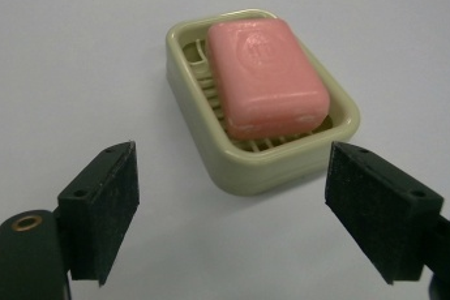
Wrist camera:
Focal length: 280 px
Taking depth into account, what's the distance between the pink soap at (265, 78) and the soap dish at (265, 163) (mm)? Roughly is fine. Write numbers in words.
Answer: Forty-four millimetres.
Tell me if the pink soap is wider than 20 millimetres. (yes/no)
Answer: Yes.
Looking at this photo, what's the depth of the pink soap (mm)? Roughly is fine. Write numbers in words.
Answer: One hundred forty-six millimetres.
